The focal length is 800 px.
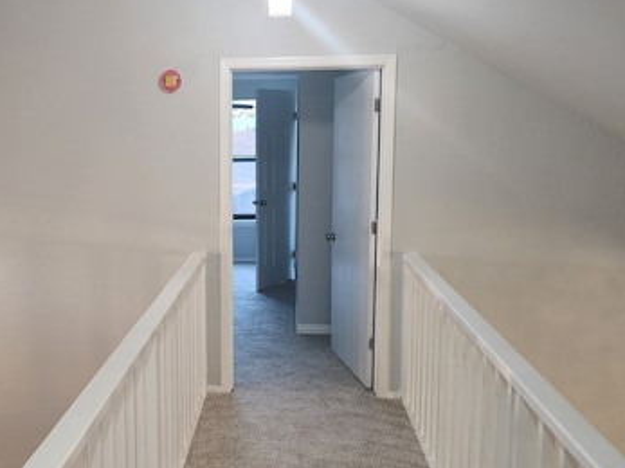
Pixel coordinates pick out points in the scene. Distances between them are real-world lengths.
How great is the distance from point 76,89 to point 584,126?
278 centimetres

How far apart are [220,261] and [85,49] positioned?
1.43 m

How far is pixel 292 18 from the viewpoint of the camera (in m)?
4.39

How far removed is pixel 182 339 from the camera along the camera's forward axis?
11.4 feet

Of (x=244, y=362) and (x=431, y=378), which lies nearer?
(x=431, y=378)

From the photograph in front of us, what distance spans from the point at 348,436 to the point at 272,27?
7.22 ft

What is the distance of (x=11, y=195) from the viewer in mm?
4540

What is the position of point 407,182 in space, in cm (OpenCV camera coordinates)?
(51, -28, 446)

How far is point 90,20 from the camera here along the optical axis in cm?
440

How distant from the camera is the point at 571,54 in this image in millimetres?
3115

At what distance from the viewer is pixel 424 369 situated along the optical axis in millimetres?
3765

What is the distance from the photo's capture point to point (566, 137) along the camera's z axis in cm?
444

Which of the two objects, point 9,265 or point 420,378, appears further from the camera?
point 9,265

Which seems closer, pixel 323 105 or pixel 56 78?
pixel 56 78

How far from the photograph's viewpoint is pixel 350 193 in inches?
191

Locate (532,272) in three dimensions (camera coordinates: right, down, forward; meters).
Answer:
(1.20, 0.21, 4.54)

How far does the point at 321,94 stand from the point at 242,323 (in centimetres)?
183

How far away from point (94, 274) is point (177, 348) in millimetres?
1512

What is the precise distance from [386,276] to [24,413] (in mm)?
2355

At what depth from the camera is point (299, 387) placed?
4.57 meters

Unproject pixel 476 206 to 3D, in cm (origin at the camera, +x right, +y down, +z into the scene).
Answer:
(89, -15, 450)

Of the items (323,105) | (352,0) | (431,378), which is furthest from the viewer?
(323,105)

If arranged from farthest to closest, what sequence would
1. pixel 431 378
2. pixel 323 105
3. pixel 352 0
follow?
pixel 323 105
pixel 352 0
pixel 431 378
